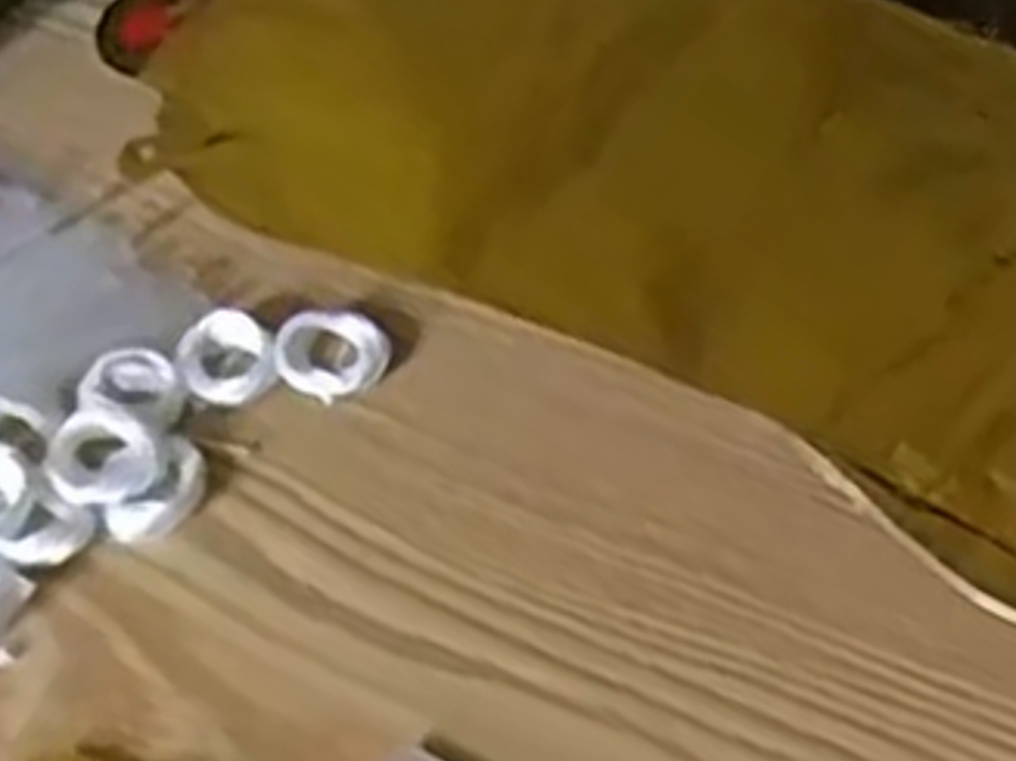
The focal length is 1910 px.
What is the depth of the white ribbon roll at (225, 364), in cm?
50.0
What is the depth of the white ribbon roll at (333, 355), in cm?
50.1
